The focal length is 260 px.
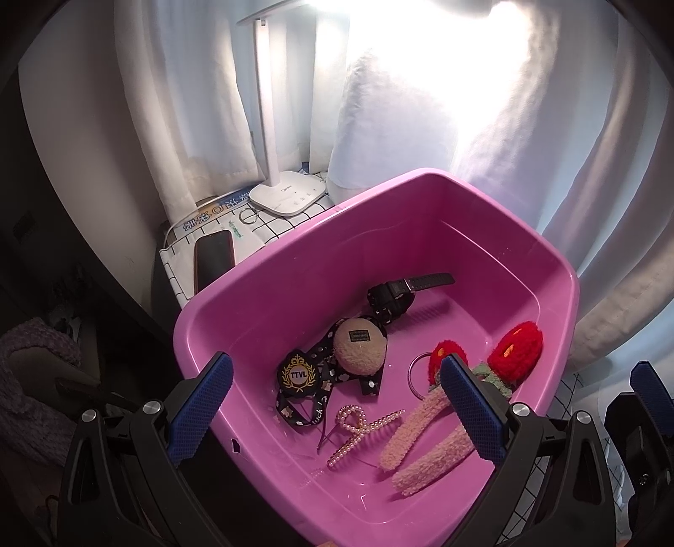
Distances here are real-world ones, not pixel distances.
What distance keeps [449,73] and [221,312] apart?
0.409 metres

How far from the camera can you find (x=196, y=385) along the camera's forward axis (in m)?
0.079

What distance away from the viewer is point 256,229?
0.480 metres

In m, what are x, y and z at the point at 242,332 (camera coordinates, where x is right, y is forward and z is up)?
(-0.087, 0.224, -0.047)

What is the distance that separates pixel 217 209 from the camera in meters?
0.522

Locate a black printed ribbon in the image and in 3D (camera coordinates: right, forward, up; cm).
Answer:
(324,378), at (-1.6, 31.4, -12.4)

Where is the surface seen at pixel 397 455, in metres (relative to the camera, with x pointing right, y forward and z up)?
(0.068, 0.243, -0.199)

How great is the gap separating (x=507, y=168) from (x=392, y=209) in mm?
154

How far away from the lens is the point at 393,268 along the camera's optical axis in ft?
1.218

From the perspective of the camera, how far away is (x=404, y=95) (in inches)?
11.99

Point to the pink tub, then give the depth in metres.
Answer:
(421,185), 0.295 metres

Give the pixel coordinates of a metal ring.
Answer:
(416, 372)

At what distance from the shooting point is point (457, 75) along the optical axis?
0.810 ft

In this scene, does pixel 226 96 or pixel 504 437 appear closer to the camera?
pixel 504 437

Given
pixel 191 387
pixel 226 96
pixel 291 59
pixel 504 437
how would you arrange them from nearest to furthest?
pixel 504 437
pixel 191 387
pixel 226 96
pixel 291 59

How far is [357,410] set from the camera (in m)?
0.274

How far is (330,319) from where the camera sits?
0.346m

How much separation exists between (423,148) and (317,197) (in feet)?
0.786

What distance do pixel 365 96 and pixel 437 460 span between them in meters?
0.437

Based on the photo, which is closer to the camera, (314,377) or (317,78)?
(314,377)
